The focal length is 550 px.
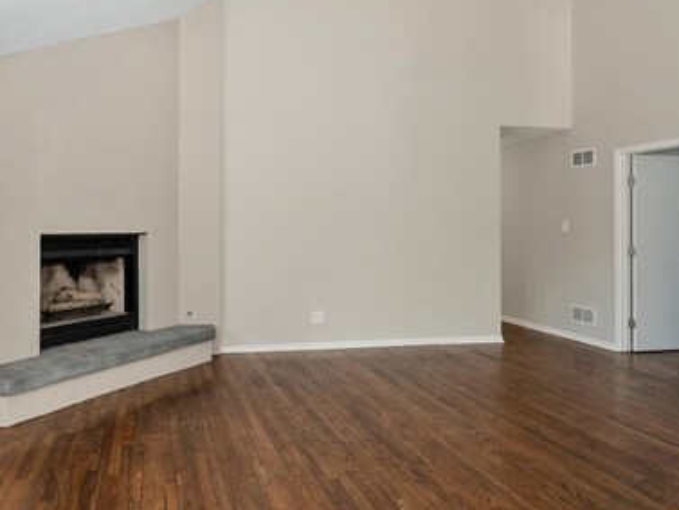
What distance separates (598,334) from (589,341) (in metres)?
0.14

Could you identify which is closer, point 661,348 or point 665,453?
point 665,453

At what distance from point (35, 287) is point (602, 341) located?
5.51 meters

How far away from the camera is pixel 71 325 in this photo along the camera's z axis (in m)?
4.14

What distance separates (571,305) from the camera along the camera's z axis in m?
6.59

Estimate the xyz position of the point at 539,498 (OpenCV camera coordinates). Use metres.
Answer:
(0.88, 1.10, 2.76)

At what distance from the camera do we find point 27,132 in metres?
3.53

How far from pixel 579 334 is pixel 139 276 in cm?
474

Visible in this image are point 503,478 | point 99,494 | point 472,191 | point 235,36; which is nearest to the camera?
point 99,494

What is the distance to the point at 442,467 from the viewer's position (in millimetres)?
3026

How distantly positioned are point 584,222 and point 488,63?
197cm

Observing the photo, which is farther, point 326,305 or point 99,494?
point 326,305

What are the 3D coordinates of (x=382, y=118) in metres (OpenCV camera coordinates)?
(0.42, -1.42, 5.73)

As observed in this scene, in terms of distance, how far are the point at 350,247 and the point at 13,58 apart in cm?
351

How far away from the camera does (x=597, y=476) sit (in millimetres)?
3054

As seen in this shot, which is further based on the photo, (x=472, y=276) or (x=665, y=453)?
(x=472, y=276)

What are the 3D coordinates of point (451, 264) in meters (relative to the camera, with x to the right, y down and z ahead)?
(1.12, 0.08, 6.04)

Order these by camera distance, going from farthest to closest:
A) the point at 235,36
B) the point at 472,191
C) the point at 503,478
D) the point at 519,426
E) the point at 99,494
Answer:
the point at 472,191 > the point at 235,36 > the point at 519,426 > the point at 503,478 > the point at 99,494

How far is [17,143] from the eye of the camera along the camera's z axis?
346 centimetres

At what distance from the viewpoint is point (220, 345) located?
526 centimetres

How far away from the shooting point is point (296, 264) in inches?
217

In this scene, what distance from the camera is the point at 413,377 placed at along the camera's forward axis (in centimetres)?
475

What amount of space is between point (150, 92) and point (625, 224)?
15.8 feet
